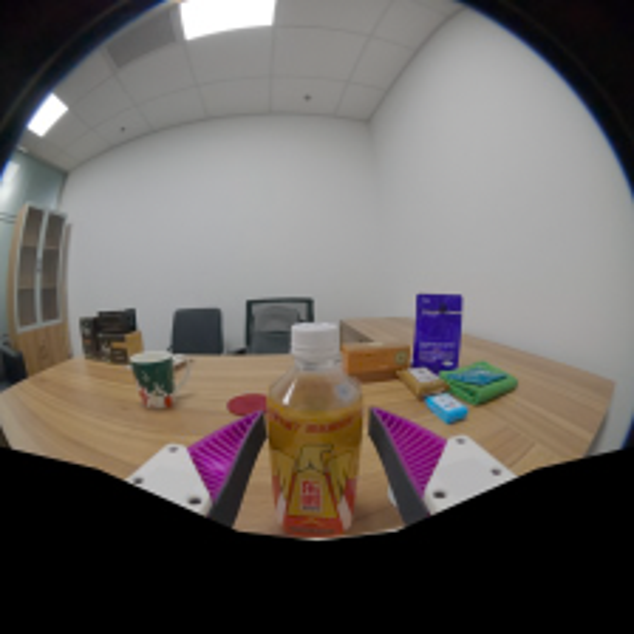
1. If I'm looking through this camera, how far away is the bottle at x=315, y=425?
approximately 123 millimeters
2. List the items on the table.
Bottle, mug, red disc, purple pouch, green cloth, small packets, boxes
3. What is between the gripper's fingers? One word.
Bottle
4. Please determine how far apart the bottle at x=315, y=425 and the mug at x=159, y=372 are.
approximately 357 millimeters
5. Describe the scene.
A gripper with purple and black fingers is positioned around a drink in a small office with white walls. Various items are spread over a wooden surface, including a cup, a pouch and some packets. Chairs stand behind it, and a tall cabinet is on the left.
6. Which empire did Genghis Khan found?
Genghis Khan founded the Mongol Empire.
